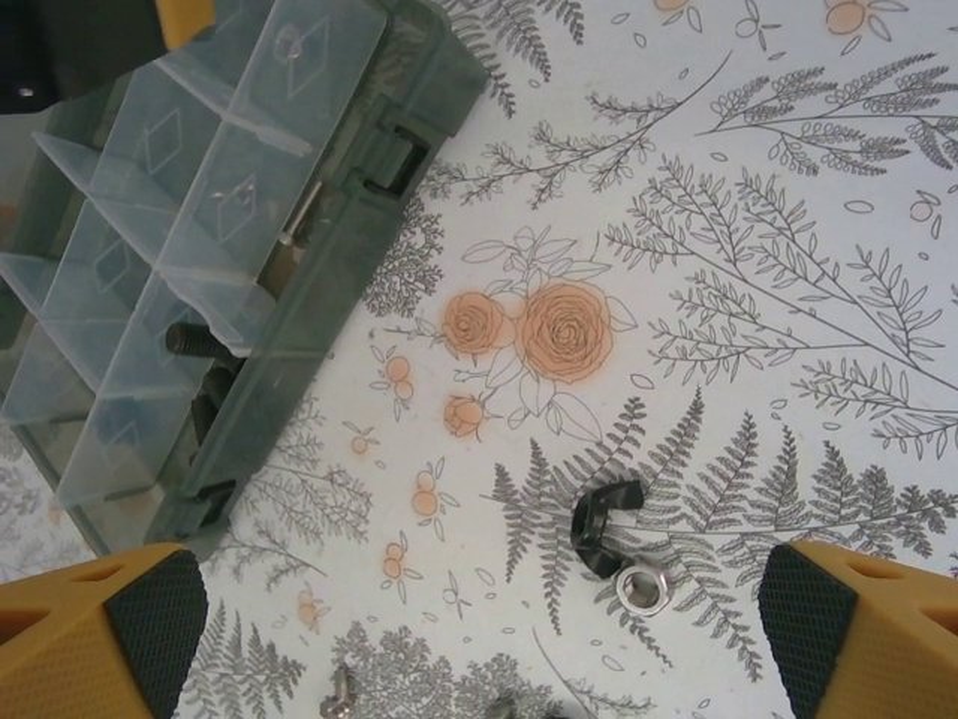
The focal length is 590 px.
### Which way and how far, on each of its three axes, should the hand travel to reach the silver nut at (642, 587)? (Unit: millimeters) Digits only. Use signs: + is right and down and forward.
[60, 101, 89]

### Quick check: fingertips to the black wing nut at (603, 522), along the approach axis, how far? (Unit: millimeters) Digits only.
98

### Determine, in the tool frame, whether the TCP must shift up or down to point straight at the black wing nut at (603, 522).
down

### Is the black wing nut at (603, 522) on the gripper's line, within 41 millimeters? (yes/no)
No.

